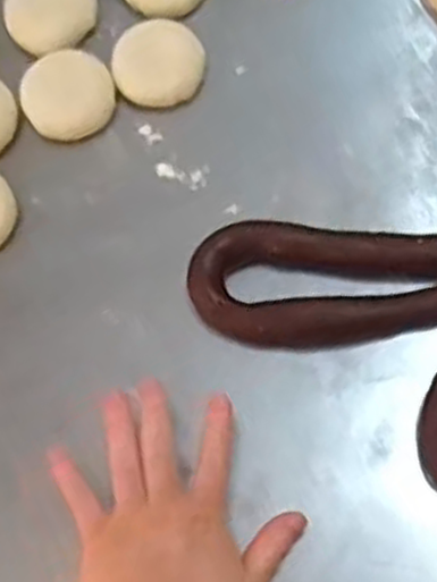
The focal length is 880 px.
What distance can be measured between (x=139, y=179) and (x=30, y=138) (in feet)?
0.28

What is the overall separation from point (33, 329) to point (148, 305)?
0.08 metres

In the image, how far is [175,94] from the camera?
0.67 metres

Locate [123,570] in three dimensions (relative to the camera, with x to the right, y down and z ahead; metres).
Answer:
(-0.055, 0.160, 0.496)

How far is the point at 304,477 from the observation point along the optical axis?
551 mm

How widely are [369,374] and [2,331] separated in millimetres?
250

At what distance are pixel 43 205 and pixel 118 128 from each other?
8.1 cm

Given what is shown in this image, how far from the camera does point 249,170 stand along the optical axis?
25.47 inches

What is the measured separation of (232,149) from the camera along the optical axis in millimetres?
655

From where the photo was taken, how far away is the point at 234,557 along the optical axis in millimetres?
511

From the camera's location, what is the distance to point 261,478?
556 millimetres

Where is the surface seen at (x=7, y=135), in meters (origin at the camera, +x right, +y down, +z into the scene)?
(-0.151, -0.110, 0.668)

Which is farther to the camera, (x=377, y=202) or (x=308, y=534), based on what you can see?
(x=377, y=202)

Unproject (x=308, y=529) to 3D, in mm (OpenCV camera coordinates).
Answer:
(56, 149, 538)

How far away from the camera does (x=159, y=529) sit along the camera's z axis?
0.51 meters

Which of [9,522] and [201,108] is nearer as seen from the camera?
[9,522]

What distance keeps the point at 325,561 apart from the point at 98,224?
0.936ft

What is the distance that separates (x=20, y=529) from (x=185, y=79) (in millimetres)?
339

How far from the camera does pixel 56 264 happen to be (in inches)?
24.90

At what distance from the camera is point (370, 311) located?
1.915ft

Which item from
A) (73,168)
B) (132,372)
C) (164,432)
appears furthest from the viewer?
(73,168)

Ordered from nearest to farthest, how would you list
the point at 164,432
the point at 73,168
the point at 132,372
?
the point at 164,432 → the point at 132,372 → the point at 73,168

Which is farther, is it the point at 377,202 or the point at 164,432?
the point at 377,202
